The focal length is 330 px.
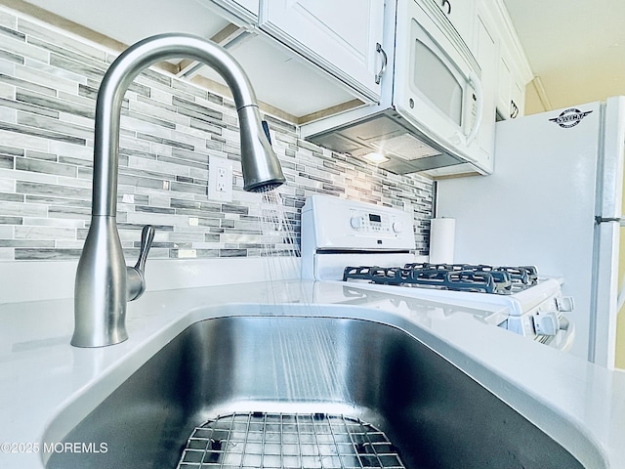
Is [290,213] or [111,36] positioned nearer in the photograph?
[111,36]

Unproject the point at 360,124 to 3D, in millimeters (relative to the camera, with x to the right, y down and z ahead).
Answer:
(154, -350, 1050)

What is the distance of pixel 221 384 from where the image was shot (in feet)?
1.99

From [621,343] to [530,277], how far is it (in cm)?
171

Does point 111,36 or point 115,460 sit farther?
point 111,36

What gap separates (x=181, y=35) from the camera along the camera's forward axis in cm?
38

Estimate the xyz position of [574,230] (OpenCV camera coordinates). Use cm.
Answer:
(116, -2, 146)

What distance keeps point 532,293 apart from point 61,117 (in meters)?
1.10

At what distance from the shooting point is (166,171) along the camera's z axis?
787 millimetres

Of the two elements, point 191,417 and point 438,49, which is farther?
point 438,49

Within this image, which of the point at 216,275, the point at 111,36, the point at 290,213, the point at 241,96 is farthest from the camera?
the point at 290,213

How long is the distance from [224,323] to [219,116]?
1.91ft

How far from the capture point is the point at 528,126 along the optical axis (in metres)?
1.62

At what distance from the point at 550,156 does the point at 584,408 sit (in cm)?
164

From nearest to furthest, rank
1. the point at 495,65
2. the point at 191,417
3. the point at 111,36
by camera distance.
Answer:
the point at 191,417 < the point at 111,36 < the point at 495,65

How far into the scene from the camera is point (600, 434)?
22 centimetres

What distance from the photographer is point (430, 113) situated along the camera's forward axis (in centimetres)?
109

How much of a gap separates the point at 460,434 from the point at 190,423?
40 centimetres

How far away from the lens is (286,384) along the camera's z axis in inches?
25.2

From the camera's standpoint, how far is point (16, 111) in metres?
0.58

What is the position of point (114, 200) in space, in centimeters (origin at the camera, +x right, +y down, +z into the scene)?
(-22, -4, 37)

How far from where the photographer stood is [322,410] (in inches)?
24.5

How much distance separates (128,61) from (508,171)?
178 centimetres
